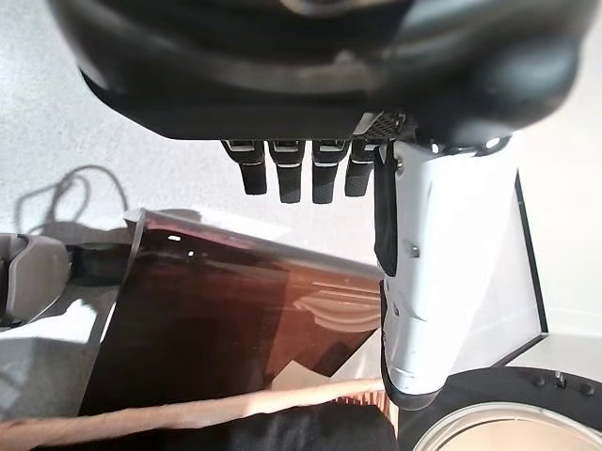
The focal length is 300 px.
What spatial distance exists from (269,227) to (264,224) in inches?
0.56

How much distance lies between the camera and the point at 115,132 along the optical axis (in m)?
0.509

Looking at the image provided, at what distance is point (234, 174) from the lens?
63.4 cm

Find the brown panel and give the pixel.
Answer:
(215, 330)

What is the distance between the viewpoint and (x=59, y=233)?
44.6 cm

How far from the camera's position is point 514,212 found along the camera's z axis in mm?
1478

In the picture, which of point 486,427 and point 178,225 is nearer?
point 178,225

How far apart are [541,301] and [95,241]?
1.773m

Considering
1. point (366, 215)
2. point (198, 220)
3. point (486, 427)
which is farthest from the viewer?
point (366, 215)

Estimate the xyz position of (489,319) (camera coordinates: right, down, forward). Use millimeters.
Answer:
(716, 397, 1201)

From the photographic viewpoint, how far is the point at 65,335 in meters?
0.446

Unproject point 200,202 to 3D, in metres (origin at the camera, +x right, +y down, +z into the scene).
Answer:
(-0.208, -0.034, 0.583)

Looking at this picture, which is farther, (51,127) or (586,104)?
(586,104)

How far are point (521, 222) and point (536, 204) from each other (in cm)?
11.0

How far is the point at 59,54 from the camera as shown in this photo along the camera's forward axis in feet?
1.563

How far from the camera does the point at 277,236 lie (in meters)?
0.677

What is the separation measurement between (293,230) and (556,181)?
1336 mm

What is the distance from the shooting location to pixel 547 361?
1164 millimetres
